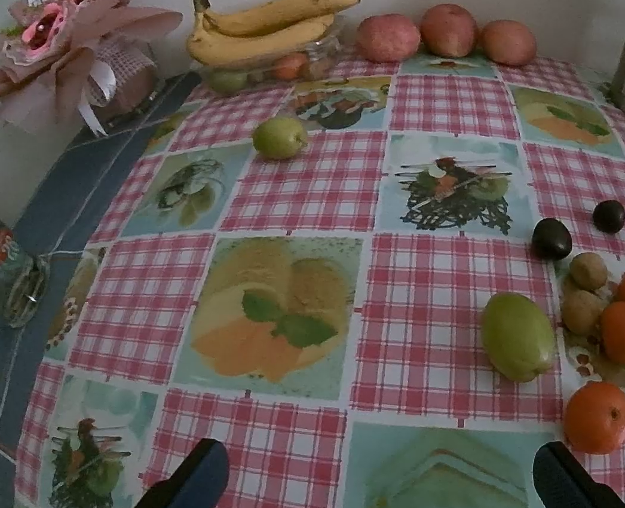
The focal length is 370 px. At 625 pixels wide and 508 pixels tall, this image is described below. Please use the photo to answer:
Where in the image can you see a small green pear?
(279, 137)

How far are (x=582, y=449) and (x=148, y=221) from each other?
1.225 ft

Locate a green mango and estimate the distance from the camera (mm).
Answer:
(518, 336), 158 mm

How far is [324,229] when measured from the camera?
0.266m

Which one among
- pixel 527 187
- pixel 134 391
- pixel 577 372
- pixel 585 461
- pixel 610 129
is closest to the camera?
pixel 585 461

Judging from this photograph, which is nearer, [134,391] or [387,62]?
[134,391]

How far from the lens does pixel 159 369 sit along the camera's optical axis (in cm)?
22.9

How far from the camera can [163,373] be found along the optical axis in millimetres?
226

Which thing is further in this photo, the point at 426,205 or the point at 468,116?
the point at 468,116

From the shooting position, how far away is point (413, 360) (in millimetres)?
193

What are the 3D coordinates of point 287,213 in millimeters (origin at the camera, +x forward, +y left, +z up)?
(284, 20, 31)

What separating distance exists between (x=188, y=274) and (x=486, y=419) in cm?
22.8

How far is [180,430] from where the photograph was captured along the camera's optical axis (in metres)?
0.198

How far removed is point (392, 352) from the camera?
0.653 ft

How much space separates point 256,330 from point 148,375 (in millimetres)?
86

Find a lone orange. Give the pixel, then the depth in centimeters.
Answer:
(599, 417), 12.2 centimeters

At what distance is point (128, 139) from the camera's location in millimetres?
460

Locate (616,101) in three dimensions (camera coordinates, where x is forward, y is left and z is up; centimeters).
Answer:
(32.0, -36.0, 22.4)

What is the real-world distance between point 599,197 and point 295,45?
356mm

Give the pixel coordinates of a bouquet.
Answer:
(67,45)

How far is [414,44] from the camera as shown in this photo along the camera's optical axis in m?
0.399
